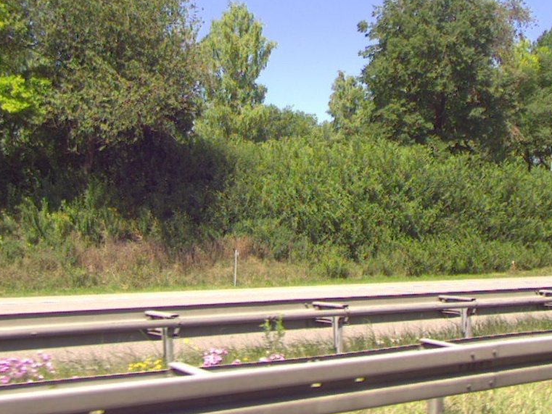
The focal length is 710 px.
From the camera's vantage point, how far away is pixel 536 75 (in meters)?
55.4

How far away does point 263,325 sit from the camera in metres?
7.41

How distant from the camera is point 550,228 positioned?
44.6 m

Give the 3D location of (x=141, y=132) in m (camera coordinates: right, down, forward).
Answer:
(-6.56, -3.48, 33.98)

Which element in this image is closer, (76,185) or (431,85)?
(76,185)

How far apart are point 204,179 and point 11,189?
1012 centimetres

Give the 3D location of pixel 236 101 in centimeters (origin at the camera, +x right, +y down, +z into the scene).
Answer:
(-342, -850, 5983)

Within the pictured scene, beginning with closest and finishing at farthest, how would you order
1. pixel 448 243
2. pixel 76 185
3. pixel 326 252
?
pixel 76 185 → pixel 326 252 → pixel 448 243

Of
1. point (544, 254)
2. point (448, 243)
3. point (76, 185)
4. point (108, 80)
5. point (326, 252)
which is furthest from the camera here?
point (544, 254)

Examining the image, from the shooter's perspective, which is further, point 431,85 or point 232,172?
point 431,85

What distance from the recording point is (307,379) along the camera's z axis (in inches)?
154

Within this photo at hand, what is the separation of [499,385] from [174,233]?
1019 inches

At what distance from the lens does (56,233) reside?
27.3m

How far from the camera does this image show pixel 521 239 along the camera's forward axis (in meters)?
42.7

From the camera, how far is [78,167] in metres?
32.2

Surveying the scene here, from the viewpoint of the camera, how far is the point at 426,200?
130 ft

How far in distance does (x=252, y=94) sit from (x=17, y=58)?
28418mm

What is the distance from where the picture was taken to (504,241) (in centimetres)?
4203

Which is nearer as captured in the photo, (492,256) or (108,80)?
(108,80)

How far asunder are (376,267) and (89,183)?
46.8 ft

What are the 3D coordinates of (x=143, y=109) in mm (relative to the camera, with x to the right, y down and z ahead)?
(-5226, -3652, 27539)

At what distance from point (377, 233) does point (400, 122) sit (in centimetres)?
1176

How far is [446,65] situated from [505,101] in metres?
4.64
